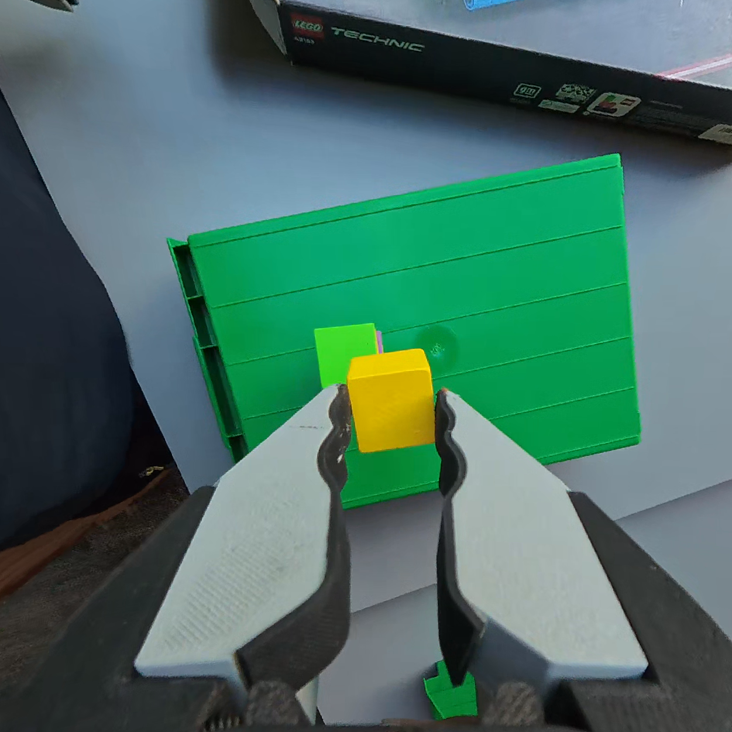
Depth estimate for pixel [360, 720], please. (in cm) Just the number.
49.6
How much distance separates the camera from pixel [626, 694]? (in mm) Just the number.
52
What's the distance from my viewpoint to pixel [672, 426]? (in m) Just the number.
0.420
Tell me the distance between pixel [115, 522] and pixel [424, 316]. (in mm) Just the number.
1187
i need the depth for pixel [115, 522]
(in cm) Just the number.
118.2
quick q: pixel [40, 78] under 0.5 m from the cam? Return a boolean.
True
